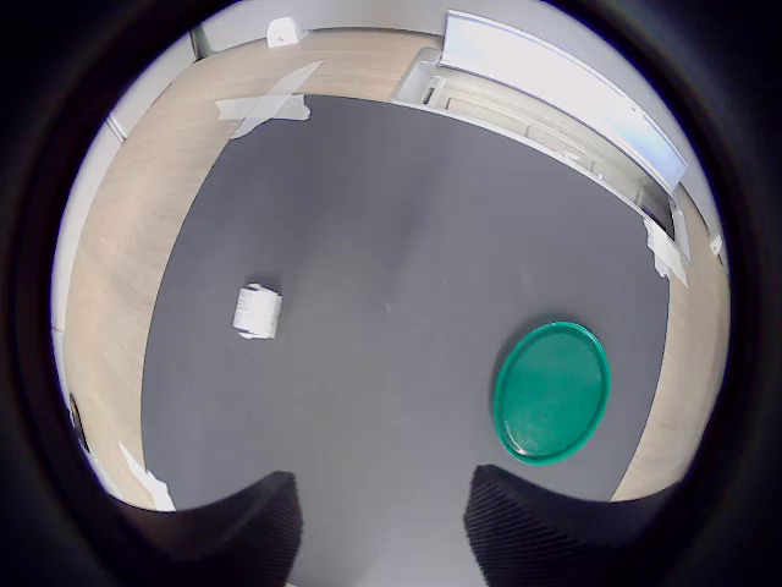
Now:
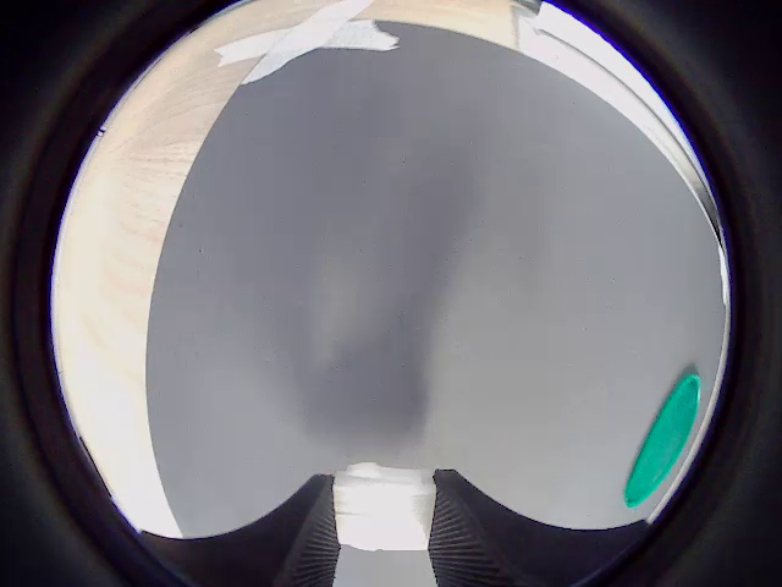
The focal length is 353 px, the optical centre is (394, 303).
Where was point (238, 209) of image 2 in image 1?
[224, 208]
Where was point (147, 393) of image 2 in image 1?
[155, 307]
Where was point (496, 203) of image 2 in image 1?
[337, 200]
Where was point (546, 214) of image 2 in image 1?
[366, 202]
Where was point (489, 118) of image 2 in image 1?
[346, 156]
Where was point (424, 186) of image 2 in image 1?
[304, 195]
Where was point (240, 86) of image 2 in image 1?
[229, 140]
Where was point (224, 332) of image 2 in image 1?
[208, 264]
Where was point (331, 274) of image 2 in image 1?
[259, 236]
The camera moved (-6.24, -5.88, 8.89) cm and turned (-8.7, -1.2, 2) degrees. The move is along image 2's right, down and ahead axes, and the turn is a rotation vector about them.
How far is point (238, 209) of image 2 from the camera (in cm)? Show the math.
Match in image 1: (224, 208)
Lens distortion: too large to triangulate
Depth ≈ 9.8 cm
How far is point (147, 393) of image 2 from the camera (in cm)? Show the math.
Match in image 1: (155, 307)
Lens distortion: too large to triangulate
Depth ≈ 10.1 cm
